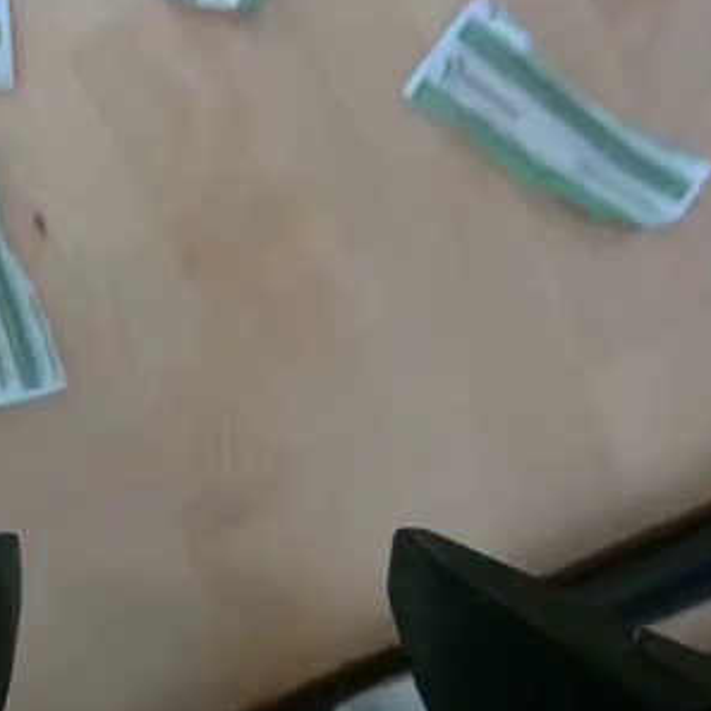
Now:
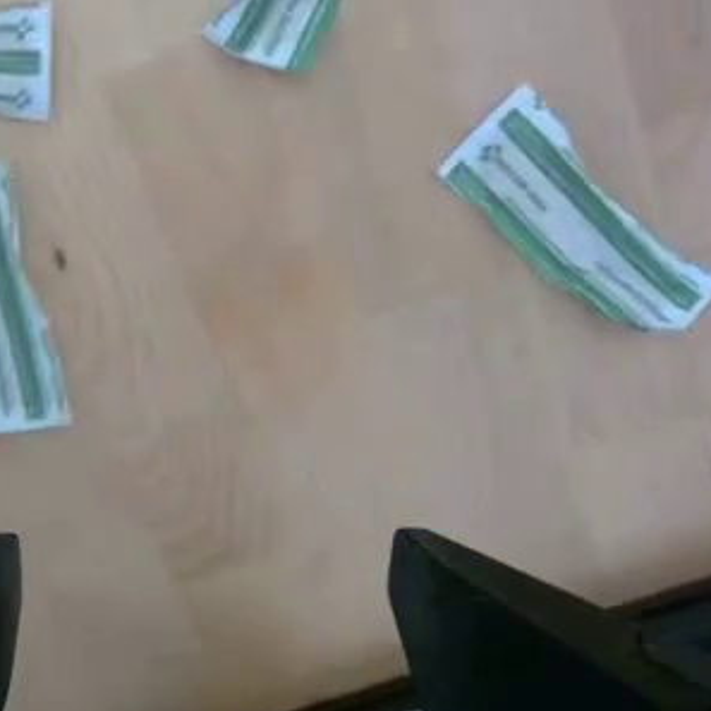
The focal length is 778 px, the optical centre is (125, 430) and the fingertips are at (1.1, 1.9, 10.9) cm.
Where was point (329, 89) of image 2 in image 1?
[284, 25]
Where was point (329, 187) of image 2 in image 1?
[297, 122]
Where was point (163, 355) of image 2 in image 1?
[152, 309]
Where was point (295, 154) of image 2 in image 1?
[259, 93]
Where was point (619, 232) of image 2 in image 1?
[596, 130]
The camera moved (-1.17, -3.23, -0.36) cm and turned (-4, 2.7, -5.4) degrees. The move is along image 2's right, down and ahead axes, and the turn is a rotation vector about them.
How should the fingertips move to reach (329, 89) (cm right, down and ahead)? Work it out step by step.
In image 1: (284, 25)
Lens distortion: small
Without the rotation = (284, 25) rotated by (4, -2.7, 5.4) degrees = (293, -26)
Disparity in y = -26 - 89 = -115 px
Pixels from centre = -26 - 430 = -456 px
Depth = (focal length * move down - pixels from centre * move ahead) / disparity = (778 * (-3.23) - (-456) * (-0.36)) / (-115) = (-2512.94 - 164.16) / (-115) = -2677.1 / (-115) = 23.3 cm
Right of the camera = (x - centre x) * depth / focal length = (329 - 125) * 23.3 / 778 = 6.1 cm
Down from the camera = (y - centre y) * depth / focal length = (89 - 430) * 23.3 / 778 = -10.2 cm
Offset = (right, down, depth) - fingertips = (6.1, -10.2, 23.3) - (1.1, 1.9, 10.9) = (5.0, -12.1, 12.4) cm
Between the fingers? no
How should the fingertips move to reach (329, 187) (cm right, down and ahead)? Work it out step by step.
In image 1: (297, 122)
Lens distortion: small
Without the rotation = (297, 122) rotated by (4, -2.7, 5.4) degrees = (295, 77)
Disparity in y = 77 - 187 = -110 px
Pixels from centre = 77 - 430 = -353 px
Depth = (focal length * move down - pixels from centre * move ahead) / disparity = (778 * (-3.23) - (-353) * (-0.36)) / (-110) = (-2512.94 - 127.08) / (-110) = -2640.02 / (-110) = 24.0 cm
Right of the camera = (x - centre x) * depth / focal length = (329 - 125) * 24.0 / 778 = 6.3 cm
Down from the camera = (y - centre y) * depth / focal length = (187 - 430) * 24.0 / 778 = -7.5 cm
Offset = (right, down, depth) - fingertips = (6.3, -7.5, 24.0) - (1.1, 1.9, 10.9) = (5.2, -9.4, 13.1) cm
Between the fingers? no
